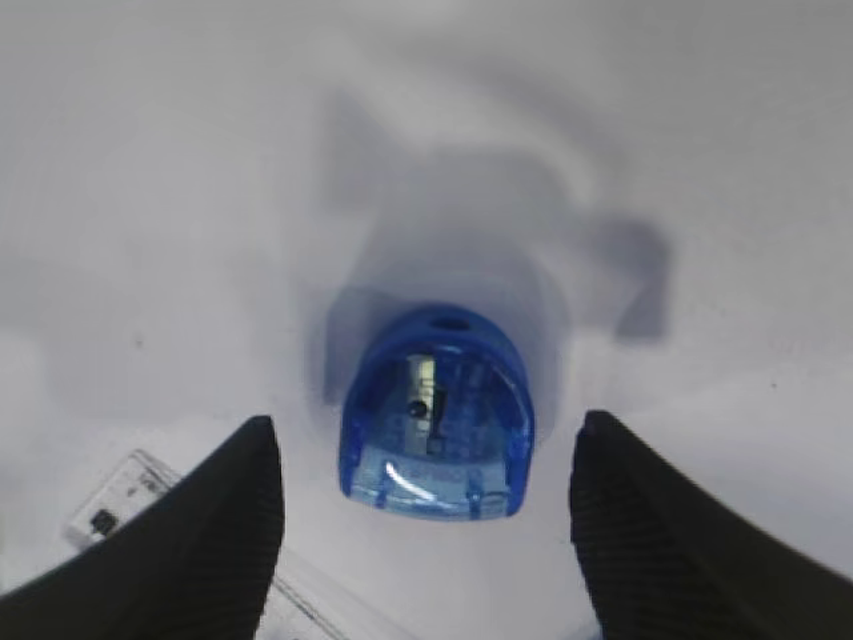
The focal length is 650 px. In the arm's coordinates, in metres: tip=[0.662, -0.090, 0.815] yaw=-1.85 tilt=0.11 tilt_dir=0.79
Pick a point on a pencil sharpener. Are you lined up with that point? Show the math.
Pencil sharpener: pixel (437, 412)
Going straight down, the gripper lands at: (423, 428)
Offset right in the image ~ 0.003 m
Offset up in the image ~ 0.003 m
Image right, in the arm's axes = (cos(yaw), sin(yaw)) = (cos(-1.85), sin(-1.85)) = (-0.276, -0.961)
Image up, in the arm's axes = (-sin(yaw), cos(yaw)) = (0.961, -0.276)
Move = offset right * image right + offset up * image up = 0.003 * (-0.276, -0.961) + 0.003 * (0.961, -0.276) = (0.002, -0.004) m
Goal = tip + move = (0.662, -0.090) + (0.002, -0.004) = (0.664, -0.094) m
Length of the move = sqrt(0.002**2 + (-0.004)**2) = 0.004 m
Lined up (within 0.02 m)? 0.004 < 0.02, so yes
